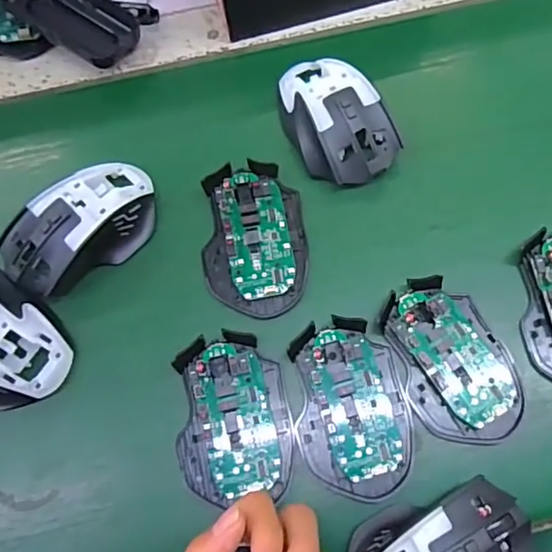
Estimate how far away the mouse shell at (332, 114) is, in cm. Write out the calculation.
Endpoints: (302, 62), (364, 184)
Physical span ≈ 10.3 cm
Span in the image = √((364 − 302)² + (184 − 62)²) = 137 px
Focal length ≈ 560 px
Distance = focal length × physical span ÷ span in the image = 560 × 10.3 ÷ 137 = 42.1 cm
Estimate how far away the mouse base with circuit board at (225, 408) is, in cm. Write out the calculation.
Endpoints: (224, 329), (233, 503)
Physical span ≈ 11.4 cm
Span in the image = √((233 − 224)² + (503 − 329)²) = 174 px
Distance = focal length × physical span ÷ span in the image = 560 × 11.4 ÷ 174 = 36.7 cm
